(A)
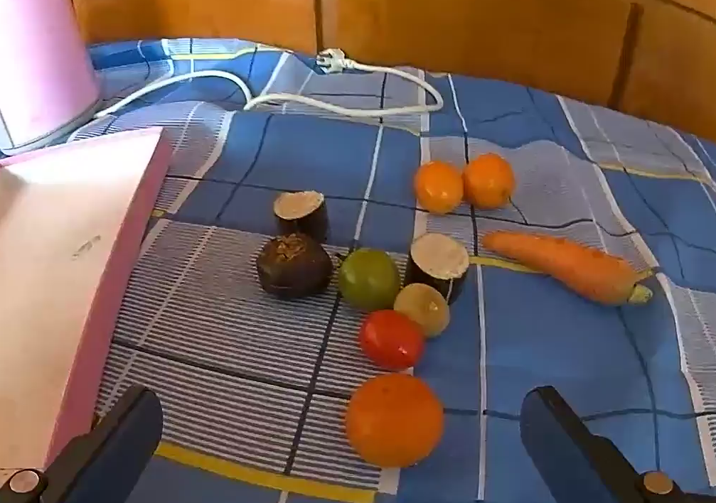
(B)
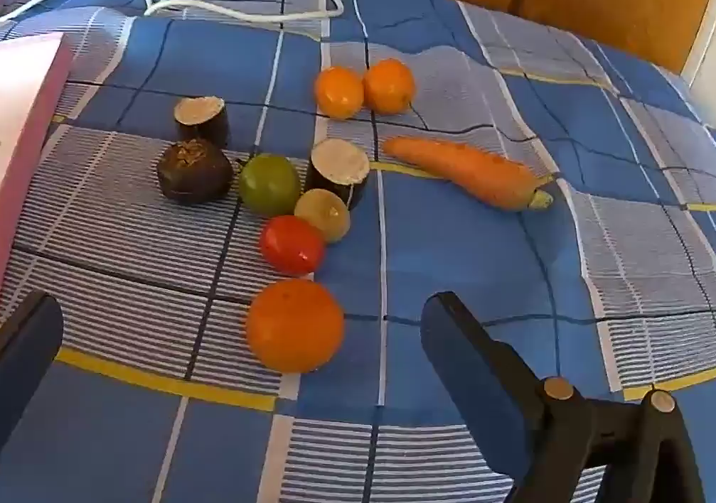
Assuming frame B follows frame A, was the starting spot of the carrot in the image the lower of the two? yes
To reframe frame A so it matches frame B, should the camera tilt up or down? down
